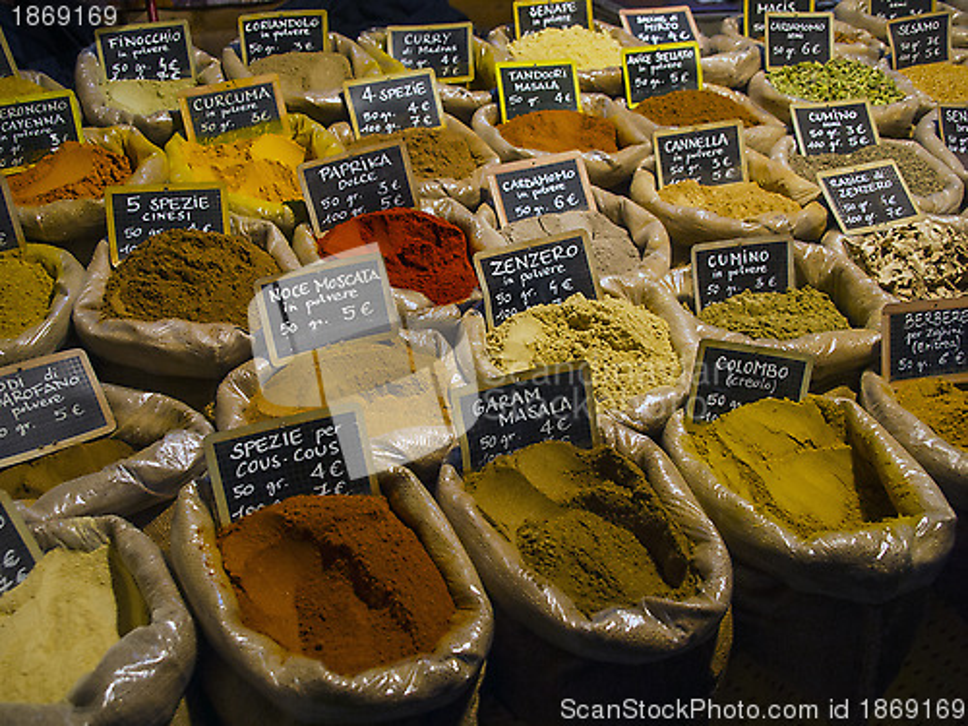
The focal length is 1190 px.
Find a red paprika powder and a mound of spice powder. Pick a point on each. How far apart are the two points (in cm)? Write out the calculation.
Red paprika powder: at (411, 250), depth ≈ 151.6 cm
Mound of spice powder: at (337, 581), depth ≈ 111.2 cm
Gap in the image plane ≈ 35.0 cm
Depth gap = 151.6 - 111.2 = 40.4 cm
Total distance = √(gap in the image plane² + depth gap²) = √(35.0² + 40.4²) = 53.5 cm
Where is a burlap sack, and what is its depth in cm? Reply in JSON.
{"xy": [645, 403], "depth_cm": 130.3}
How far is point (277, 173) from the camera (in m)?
1.674
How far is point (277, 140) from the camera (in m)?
1.737
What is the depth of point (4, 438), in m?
1.261
